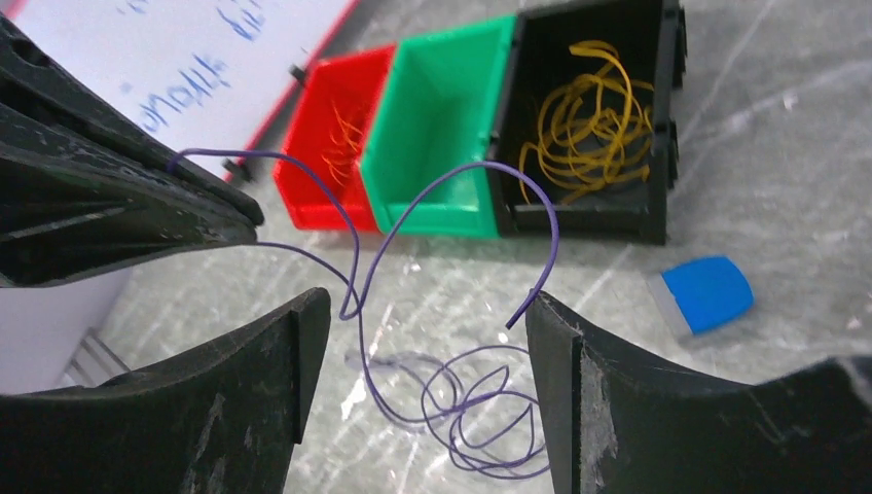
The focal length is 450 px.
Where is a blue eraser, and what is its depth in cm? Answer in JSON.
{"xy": [703, 295], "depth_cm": 27.7}
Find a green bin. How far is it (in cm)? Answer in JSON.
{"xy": [434, 120], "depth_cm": 46.5}
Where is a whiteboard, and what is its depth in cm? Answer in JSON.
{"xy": [186, 62], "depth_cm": 56.3}
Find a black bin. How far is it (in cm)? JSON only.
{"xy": [637, 25], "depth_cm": 33.9}
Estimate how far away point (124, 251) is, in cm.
16.0
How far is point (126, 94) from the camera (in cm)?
55.8
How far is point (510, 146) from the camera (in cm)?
33.9
